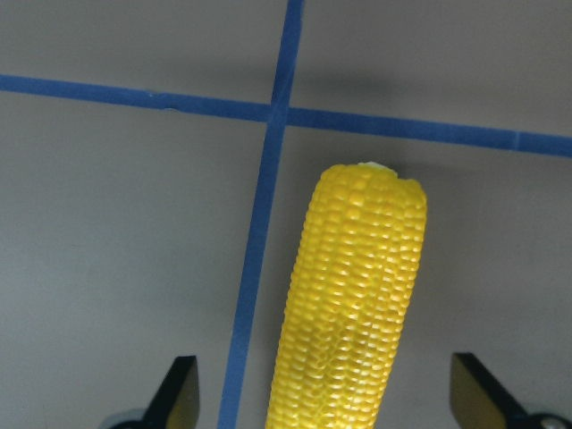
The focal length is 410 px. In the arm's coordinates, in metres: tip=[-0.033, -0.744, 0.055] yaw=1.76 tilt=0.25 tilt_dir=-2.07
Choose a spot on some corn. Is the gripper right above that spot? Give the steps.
Corn: at (356, 265)
Spot straight below the gripper: (321, 362)
Offset right in the picture ~ 0.014 m
Offset up in the picture ~ 0.038 m
Picture right, in the arm's axes = (cos(yaw), sin(yaw)) = (cos(1.76), sin(1.76)) = (-0.188, 0.982)
Picture up, in the arm's axes = (-sin(yaw), cos(yaw)) = (-0.982, -0.188)
Move = offset right * picture right + offset up * picture up = 0.014 * (-0.188, 0.982) + 0.038 * (-0.982, -0.188) = (-0.040, 0.007) m
New position = tip + move = (-0.033, -0.744) + (-0.040, 0.007) = (-0.073, -0.737) m
Length of the move = sqrt((-0.040)**2 + 0.007**2) = 0.041 m
Lined up (within 0.02 m)? 0.041 >= 0.02, so no
